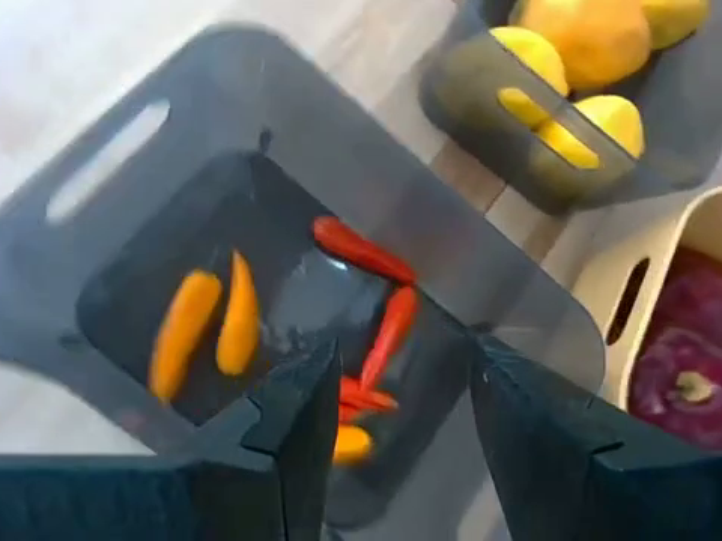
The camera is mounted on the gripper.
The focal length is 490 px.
camera range to pixel (x=239, y=92) - 7.8 in
pixel (x=382, y=331) camera depth - 9.7 in
pixel (x=563, y=72) or pixel (x=324, y=394) farther away - pixel (x=563, y=72)
